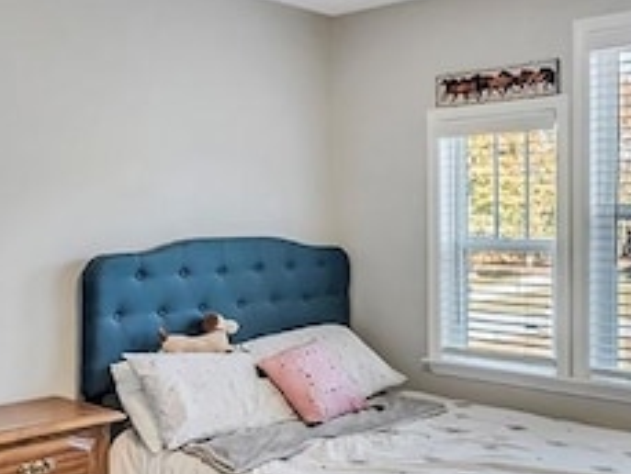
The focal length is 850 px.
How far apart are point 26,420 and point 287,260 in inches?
60.9

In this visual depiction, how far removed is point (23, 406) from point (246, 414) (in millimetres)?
841

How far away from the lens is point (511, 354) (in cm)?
388

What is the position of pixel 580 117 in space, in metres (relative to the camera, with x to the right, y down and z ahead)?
(1.12, -0.51, 3.57)

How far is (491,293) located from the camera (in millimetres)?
3956

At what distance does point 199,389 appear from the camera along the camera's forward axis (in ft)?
10.7

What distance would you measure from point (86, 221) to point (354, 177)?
1513 millimetres

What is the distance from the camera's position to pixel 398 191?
4.28 m

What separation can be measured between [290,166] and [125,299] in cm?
123

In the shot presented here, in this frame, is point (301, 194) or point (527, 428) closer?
point (527, 428)

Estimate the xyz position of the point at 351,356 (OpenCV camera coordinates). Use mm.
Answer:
(165, 545, 3903)

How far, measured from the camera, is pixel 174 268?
3700 millimetres

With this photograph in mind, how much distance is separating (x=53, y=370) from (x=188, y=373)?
0.56m

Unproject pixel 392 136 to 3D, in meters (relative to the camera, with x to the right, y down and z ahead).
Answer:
(0.39, -0.51, 4.29)

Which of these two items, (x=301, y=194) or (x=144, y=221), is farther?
(x=301, y=194)

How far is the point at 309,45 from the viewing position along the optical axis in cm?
443

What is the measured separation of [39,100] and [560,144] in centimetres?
217

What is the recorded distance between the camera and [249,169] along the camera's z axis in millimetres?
4141

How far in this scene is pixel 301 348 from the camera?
12.2ft

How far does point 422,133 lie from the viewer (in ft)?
13.7

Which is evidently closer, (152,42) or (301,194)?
(152,42)
